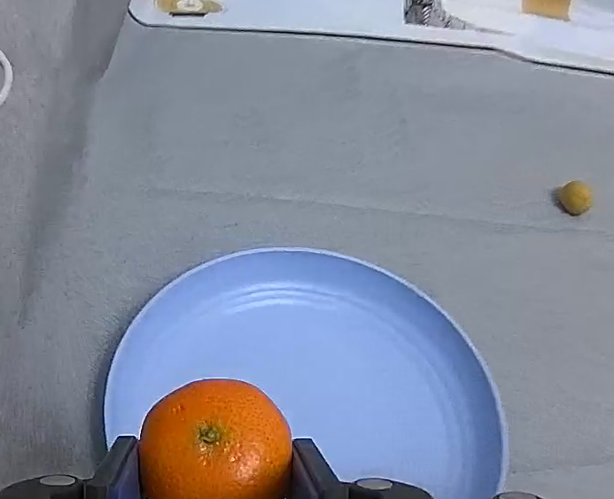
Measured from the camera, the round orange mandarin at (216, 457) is 12.3 cm away.
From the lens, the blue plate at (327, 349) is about 35.5 cm away.
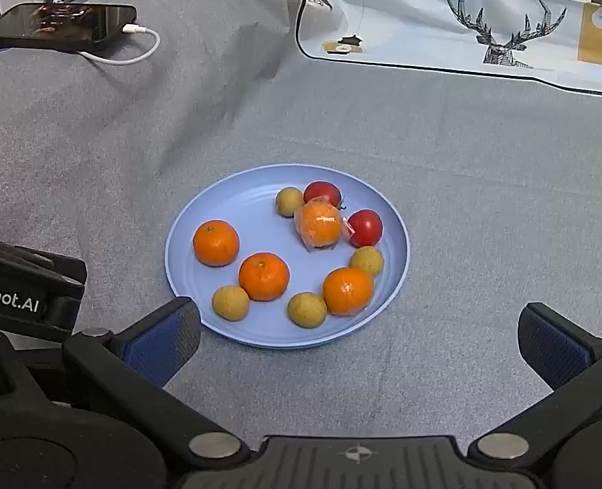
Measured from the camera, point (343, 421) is 32.2 cm away.
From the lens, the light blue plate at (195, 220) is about 43.4 cm away.
